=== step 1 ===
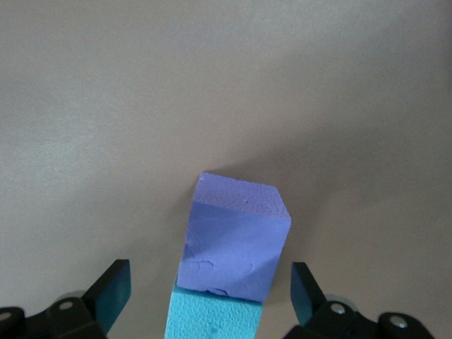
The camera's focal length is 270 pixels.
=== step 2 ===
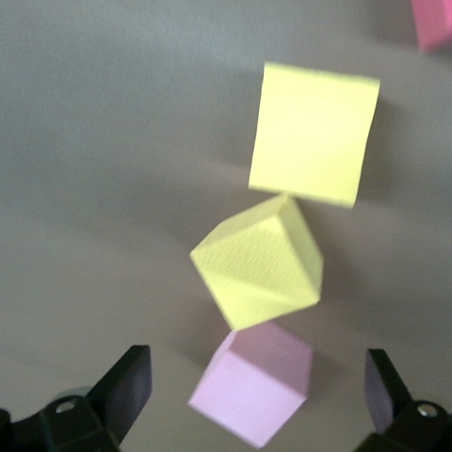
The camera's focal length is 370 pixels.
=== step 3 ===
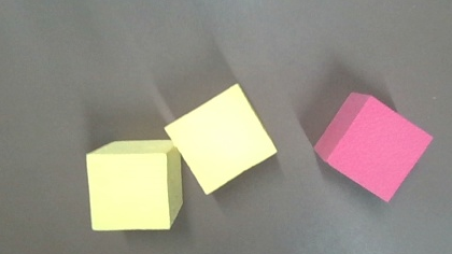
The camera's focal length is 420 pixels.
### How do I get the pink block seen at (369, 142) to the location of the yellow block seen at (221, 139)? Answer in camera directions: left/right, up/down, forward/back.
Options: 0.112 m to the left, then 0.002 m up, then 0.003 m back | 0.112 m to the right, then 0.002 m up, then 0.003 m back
0.112 m to the left, then 0.002 m up, then 0.003 m back

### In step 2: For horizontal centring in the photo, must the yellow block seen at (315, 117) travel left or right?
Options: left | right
left

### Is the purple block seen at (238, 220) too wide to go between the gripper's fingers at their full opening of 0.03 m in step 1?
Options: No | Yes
Yes

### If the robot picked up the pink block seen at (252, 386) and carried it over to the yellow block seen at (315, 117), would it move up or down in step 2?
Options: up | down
up

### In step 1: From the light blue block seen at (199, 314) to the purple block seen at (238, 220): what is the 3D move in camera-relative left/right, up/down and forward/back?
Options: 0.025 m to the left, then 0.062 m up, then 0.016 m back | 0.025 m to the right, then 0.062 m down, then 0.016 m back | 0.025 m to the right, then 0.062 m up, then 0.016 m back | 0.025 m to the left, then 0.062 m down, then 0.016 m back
0.025 m to the right, then 0.062 m up, then 0.016 m back

